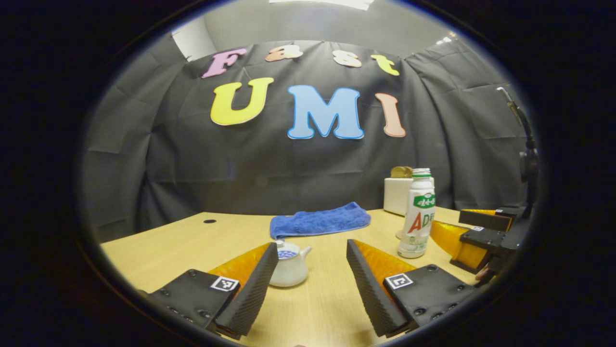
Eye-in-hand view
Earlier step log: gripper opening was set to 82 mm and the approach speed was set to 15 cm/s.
<question>Distance from camera to the bottle at pixel (417, 213): does it exceed 50 cm?</question>
<answer>no</answer>
<question>Say whether point (424, 100) is located less than 200 cm from the camera that shot this.</question>
<answer>yes</answer>
<question>How far does the camera sit from the small white ceramic teapot at pixel (289, 266)? No need to be exact.</question>
<answer>approx. 19 cm</answer>
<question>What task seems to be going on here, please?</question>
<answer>The gripper seems to be reaching for the small white teapot on the table, perhaps to pick it up.</answer>
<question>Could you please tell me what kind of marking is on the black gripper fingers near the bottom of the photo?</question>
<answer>Each one carries a small square black-and-white marker tag.</answer>
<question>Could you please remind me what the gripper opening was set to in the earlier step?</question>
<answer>The gripper opening was set to 82 mm.</answer>
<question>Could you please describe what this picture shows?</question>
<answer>A wide-angle view shows two gripper fingers around a small white teapot on a light wooden table, with a blue towel, a white bottle and a black curtain bearing colourful letters behind.</answer>
